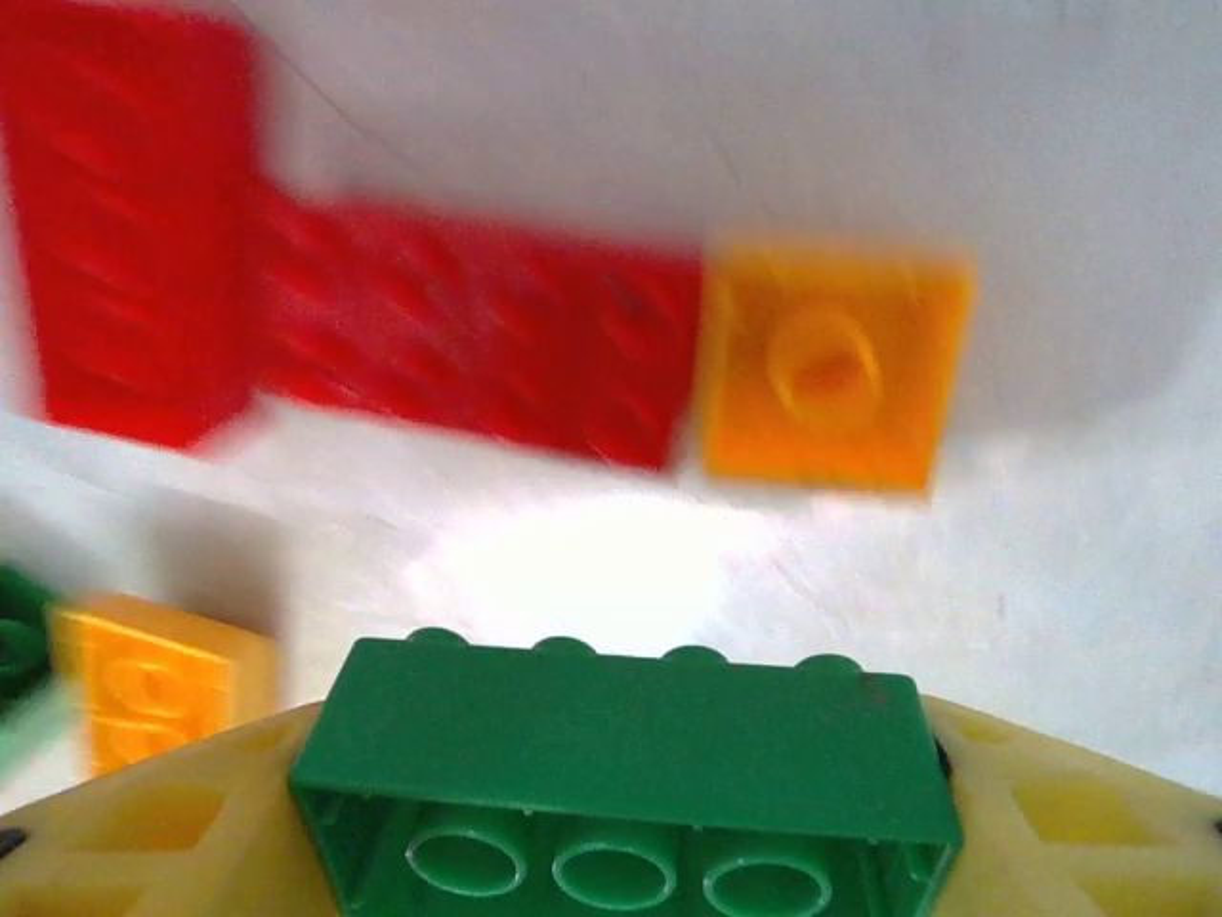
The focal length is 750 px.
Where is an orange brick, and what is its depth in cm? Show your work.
Position in the image: (167, 677)
Edge pixels: (80, 691), (250, 634)
Apparent span = √((250 - 80)² + (691 - 634)²) = 179 px
True span ≈ 3.6 cm
Distance = focal length · true span / apparent span = 750 · 3.6 / 179 = 15.1 cm
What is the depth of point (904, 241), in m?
0.111
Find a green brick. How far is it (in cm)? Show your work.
Position in the image: (554, 778)
Edge pixels: (291, 773), (940, 773)
Apparent span = 940 - 291 = 649 px
True span ≈ 5.9 cm
Distance = focal length · true span / apparent span = 750 · 5.9 / 649 = 6.8 cm
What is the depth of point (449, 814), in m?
0.070
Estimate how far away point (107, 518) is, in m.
0.158
